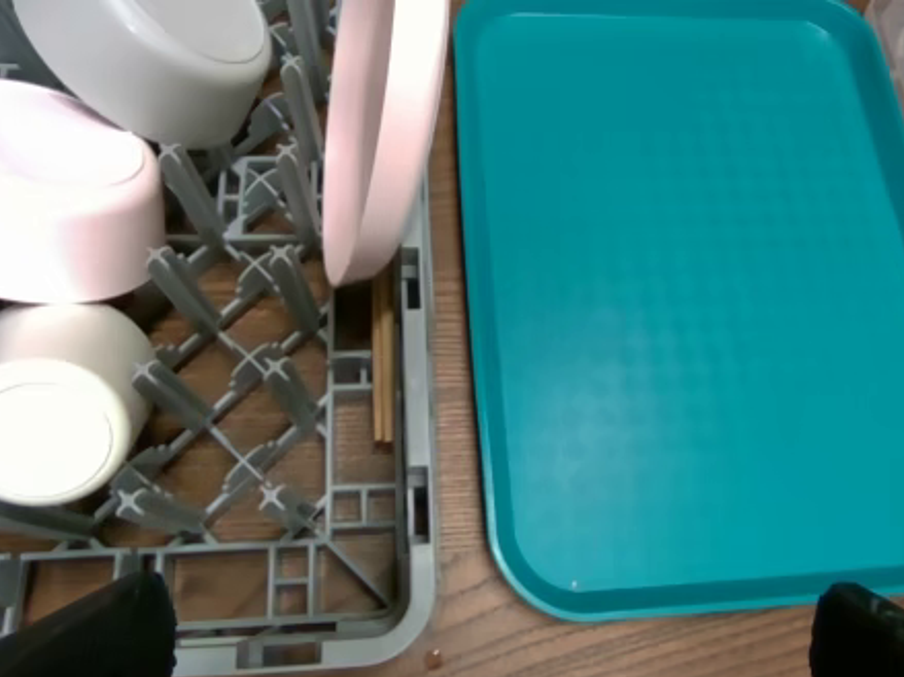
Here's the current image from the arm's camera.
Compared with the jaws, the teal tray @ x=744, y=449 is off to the right.
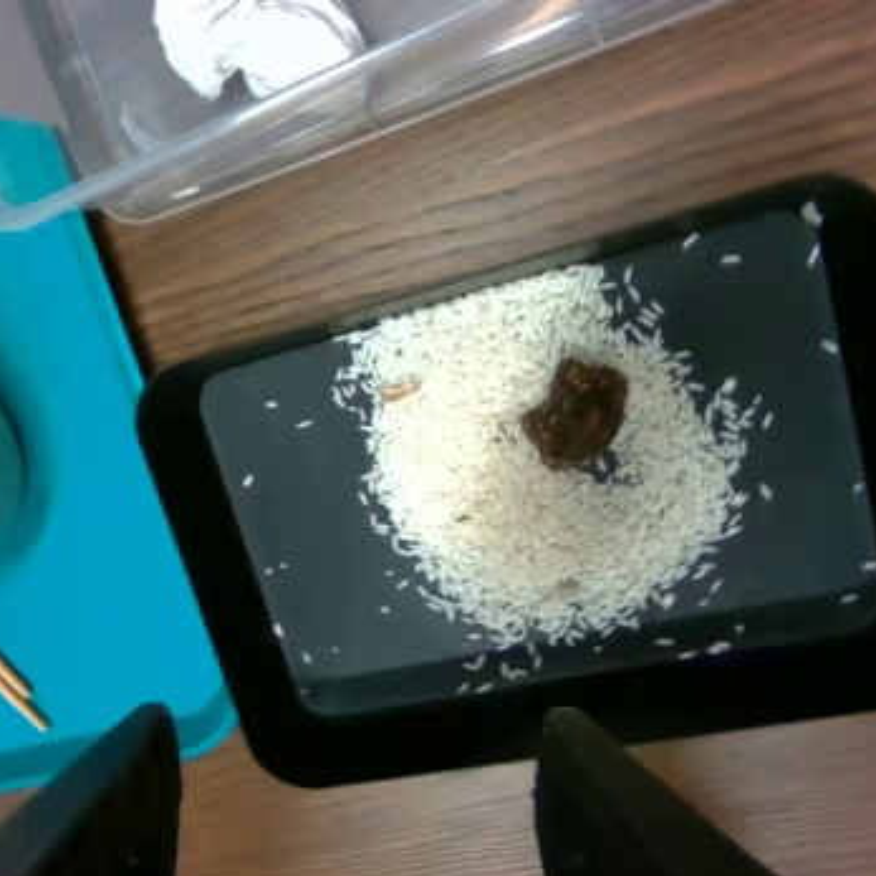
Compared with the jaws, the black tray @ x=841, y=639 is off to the right.
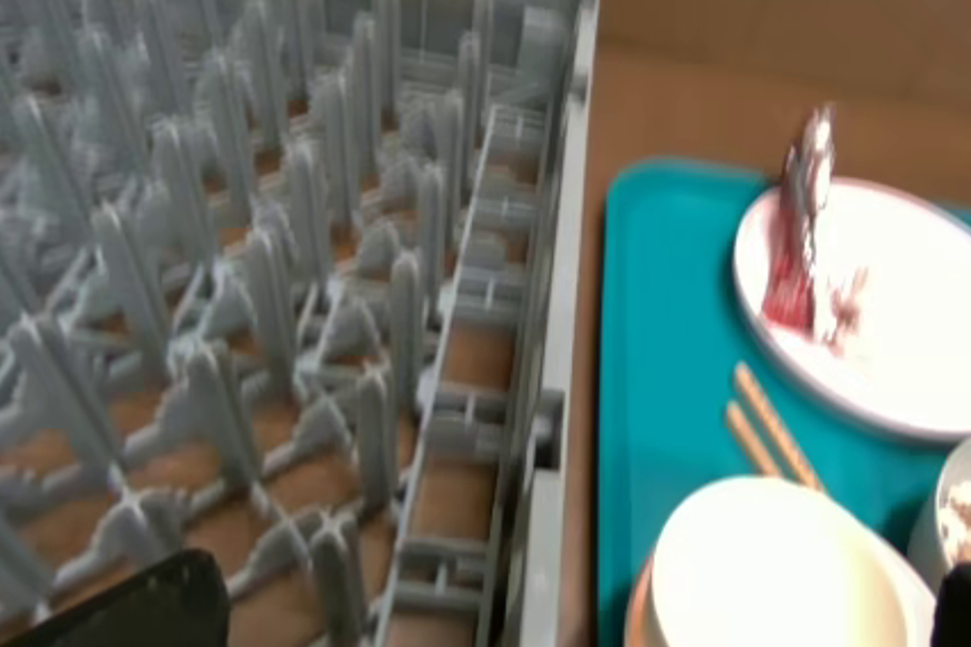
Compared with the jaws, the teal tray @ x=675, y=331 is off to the right.
